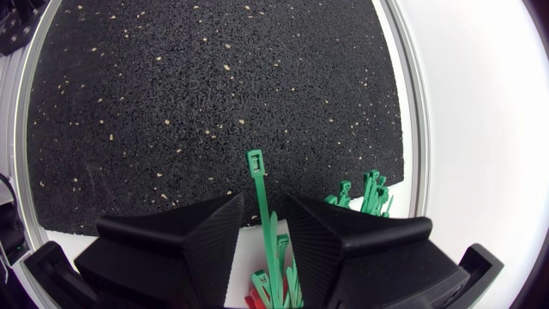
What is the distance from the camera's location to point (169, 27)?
16.2 cm

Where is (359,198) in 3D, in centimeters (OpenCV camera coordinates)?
(14.1, 8.2, 26.4)

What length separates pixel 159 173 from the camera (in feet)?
0.53

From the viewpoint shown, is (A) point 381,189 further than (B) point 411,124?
No

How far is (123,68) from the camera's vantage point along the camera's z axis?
14.4 centimetres

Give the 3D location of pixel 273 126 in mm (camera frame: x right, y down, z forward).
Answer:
(7, -19, 206)

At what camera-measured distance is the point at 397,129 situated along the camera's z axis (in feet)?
1.00

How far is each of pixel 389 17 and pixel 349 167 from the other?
1.420 feet

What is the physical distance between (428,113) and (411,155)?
112 mm

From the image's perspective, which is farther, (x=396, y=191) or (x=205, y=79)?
(x=396, y=191)

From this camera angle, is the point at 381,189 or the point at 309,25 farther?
the point at 309,25

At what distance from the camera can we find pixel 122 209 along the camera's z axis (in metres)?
0.14

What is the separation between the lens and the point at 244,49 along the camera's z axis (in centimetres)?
19.5

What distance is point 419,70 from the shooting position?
0.33 m

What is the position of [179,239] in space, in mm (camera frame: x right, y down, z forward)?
(-20, 21, 38)

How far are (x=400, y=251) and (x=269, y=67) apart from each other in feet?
0.68

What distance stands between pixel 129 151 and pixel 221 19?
171 mm

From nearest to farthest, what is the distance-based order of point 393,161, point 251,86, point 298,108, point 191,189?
point 191,189 < point 251,86 < point 298,108 < point 393,161

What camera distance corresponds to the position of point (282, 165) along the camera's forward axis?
0.21 m

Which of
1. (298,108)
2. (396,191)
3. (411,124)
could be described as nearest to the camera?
(298,108)

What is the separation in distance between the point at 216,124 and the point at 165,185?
7.6 cm

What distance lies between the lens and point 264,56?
204mm

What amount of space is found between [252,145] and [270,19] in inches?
6.27
